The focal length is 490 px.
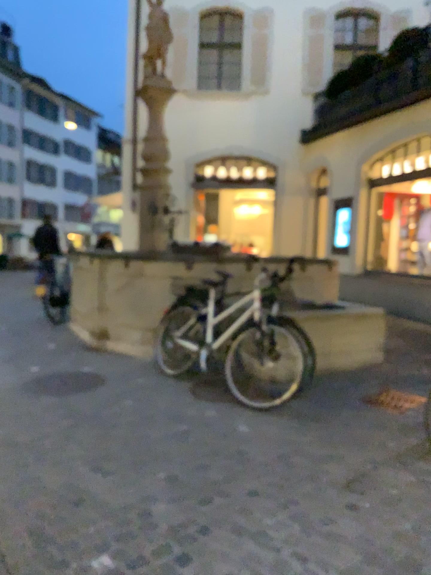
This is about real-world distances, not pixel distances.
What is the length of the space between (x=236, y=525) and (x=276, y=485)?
41cm

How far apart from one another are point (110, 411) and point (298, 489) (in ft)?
5.27

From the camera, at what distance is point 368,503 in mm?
2396

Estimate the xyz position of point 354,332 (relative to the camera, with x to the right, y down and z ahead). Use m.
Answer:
(1.38, 0.51, 4.80)

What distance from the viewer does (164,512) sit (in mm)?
2316

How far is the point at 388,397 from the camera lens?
3.86 m

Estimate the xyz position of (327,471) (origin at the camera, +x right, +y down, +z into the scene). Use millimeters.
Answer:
(630, 1059, 2703)

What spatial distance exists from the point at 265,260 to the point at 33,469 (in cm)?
244

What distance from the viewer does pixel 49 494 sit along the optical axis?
8.10 feet

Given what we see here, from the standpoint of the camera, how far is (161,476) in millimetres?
2639

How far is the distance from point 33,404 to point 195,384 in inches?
52.8

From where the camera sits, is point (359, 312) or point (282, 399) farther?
point (359, 312)

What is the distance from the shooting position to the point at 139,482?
257 cm

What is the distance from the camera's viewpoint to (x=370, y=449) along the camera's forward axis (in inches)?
118

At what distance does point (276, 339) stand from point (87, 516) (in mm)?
2005

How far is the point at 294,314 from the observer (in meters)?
4.66

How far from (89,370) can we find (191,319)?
1.10 metres

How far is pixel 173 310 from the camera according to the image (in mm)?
4902

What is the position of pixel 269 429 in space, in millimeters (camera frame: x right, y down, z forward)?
(370, 998, 3281)
